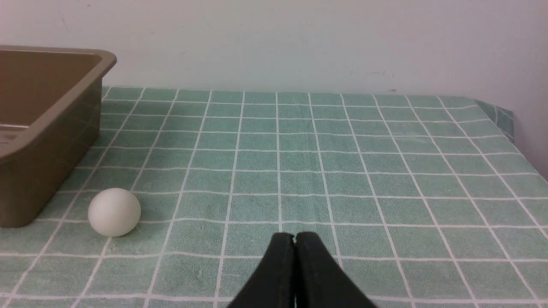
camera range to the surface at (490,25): 0.534 m
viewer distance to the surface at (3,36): 0.538 m
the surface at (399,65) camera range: 0.567 m
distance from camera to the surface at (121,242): 0.324 m
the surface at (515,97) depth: 0.597 m
